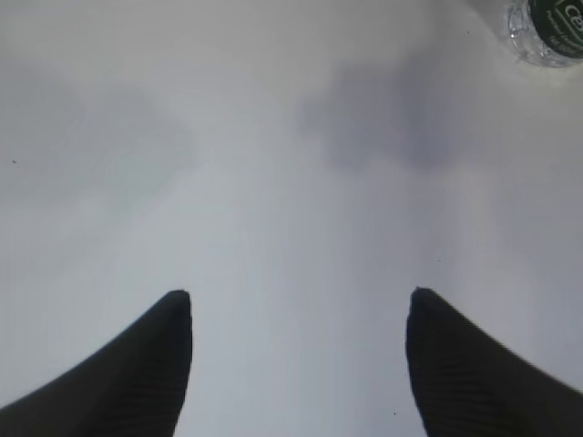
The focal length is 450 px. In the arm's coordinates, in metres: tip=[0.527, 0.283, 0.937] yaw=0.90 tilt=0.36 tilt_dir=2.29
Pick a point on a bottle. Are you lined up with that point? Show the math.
Bottle: pixel (545, 27)
Spot straight below the gripper: (279, 249)
Error right in the picture ≈ 0.146 m
Error up in the picture ≈ 0.128 m
Picture right, in the arm's axes = (cos(yaw), sin(yaw)) = (cos(0.90), sin(0.90)) = (0.622, 0.783)
Picture up, in the arm's axes = (-sin(yaw), cos(yaw)) = (-0.783, 0.622)
Move = error right · picture right + error up · picture up = 0.146 · (0.622, 0.783) + 0.128 · (-0.783, 0.622) = (-0.009, 0.194) m
Goal = tip + move = (0.527, 0.283) + (-0.009, 0.194) = (0.518, 0.477) m
Distance to move = √((-0.009)² + 0.194²) = 0.194 m
Lined up (within 0.02 m)? 0.194 ≥ 0.02, so no
